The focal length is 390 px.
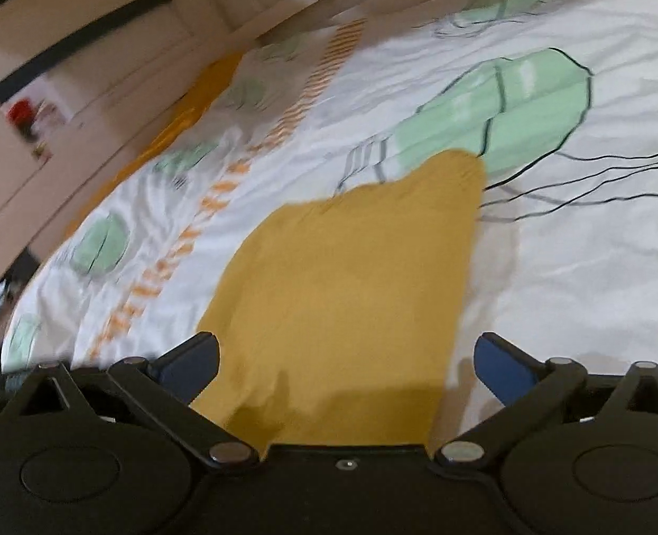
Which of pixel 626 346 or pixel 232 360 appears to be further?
pixel 232 360

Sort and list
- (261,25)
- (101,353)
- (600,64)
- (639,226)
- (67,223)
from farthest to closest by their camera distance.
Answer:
1. (261,25)
2. (67,223)
3. (101,353)
4. (600,64)
5. (639,226)

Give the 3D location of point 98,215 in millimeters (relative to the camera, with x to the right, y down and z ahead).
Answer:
(-463, -97, 686)

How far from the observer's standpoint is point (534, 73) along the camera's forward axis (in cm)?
33.3

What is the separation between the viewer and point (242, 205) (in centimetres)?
52.2

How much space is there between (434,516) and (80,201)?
3.472 ft

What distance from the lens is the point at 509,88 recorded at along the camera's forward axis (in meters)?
0.347

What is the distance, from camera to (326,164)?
1.541 ft

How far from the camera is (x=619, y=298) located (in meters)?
0.153

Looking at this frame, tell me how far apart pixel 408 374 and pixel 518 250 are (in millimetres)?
100

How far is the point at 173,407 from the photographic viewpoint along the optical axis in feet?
0.231

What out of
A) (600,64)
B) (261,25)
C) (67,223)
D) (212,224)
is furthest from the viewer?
(261,25)

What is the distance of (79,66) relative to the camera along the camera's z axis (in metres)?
0.849

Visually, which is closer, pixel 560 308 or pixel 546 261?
pixel 560 308

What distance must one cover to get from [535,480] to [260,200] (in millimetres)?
489

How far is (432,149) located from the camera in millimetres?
367

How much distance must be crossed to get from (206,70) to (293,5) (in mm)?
358

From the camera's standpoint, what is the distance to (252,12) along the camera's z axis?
1.168 m

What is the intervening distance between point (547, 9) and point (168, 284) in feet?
2.317

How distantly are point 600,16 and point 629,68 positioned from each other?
0.179 m

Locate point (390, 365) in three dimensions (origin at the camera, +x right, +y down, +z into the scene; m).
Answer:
(0.033, 0.053, 0.207)

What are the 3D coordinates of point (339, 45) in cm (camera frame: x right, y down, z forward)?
(2.1, -56.7, 89.6)

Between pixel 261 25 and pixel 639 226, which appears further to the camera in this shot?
pixel 261 25
